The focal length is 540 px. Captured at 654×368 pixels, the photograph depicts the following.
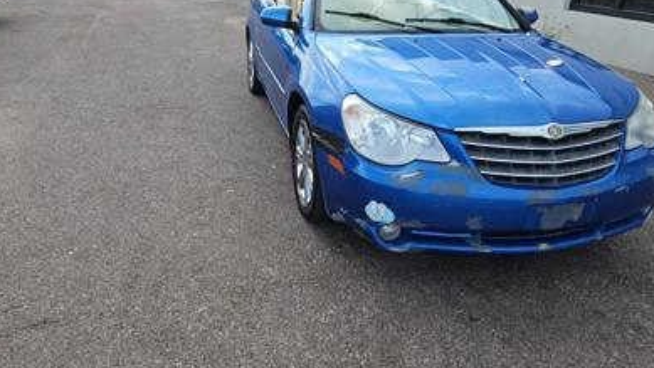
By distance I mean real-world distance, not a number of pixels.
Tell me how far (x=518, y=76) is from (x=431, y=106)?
581 mm

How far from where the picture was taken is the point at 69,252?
2.87 m

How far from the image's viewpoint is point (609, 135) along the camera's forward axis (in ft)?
7.91

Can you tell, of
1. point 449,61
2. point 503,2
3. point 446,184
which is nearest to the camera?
point 446,184

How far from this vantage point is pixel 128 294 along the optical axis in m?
2.55

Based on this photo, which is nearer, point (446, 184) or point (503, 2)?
point (446, 184)

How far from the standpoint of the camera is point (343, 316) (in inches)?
96.3

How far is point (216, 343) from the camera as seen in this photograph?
2263mm

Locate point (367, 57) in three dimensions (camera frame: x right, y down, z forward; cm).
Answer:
(21, -67, 283)

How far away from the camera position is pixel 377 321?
95.2 inches

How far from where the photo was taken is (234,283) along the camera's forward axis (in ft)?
8.71

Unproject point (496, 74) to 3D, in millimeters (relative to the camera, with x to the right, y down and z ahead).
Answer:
(829, -535, 2620)

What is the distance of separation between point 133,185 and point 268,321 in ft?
5.71

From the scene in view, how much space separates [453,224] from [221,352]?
3.52ft

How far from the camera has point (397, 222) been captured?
231 centimetres

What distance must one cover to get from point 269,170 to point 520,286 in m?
1.96

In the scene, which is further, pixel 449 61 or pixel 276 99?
pixel 276 99

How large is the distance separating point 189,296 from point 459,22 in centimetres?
238

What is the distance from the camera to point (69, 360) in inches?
84.8

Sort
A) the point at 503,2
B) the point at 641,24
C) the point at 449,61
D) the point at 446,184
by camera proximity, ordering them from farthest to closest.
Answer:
the point at 641,24 > the point at 503,2 > the point at 449,61 > the point at 446,184

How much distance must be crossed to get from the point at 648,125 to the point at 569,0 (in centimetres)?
711

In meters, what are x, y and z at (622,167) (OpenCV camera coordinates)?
(1.32, -0.08, 2.41)
